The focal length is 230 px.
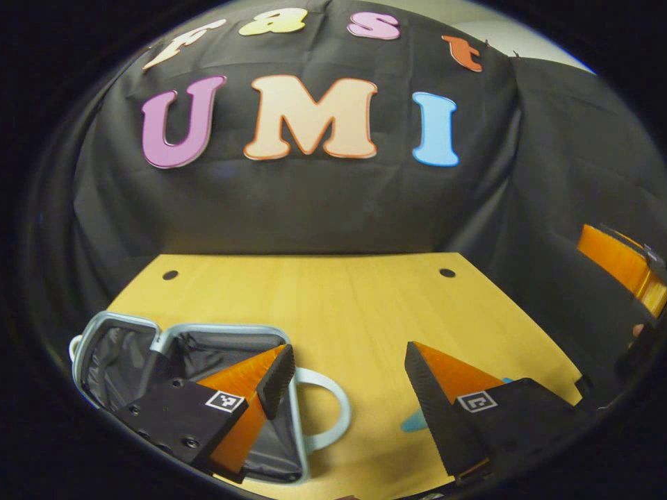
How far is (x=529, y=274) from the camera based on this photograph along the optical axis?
0.55m

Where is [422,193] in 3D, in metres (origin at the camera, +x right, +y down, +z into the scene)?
(0.264, -0.195, 0.608)

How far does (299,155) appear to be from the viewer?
519mm

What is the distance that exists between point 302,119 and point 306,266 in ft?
1.48

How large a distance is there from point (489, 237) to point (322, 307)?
65.0 cm

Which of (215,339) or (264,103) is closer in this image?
(215,339)

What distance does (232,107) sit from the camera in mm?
419

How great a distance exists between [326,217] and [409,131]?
0.37 meters

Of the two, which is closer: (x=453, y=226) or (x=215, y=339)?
(x=215, y=339)

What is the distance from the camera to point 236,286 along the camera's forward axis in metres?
0.51

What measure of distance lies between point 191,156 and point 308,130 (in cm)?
32.8

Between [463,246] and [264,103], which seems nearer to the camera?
[264,103]

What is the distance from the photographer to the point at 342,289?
20.79 inches

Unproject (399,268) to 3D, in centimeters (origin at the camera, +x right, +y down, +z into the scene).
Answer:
(19.1, 6.1, 62.7)

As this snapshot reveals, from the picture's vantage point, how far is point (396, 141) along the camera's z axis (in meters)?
0.52

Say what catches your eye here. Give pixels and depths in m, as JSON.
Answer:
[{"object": "open suitcase", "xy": [185, 361], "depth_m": 0.271}]

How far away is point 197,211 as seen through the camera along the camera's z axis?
0.56 metres

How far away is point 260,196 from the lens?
1.851 ft
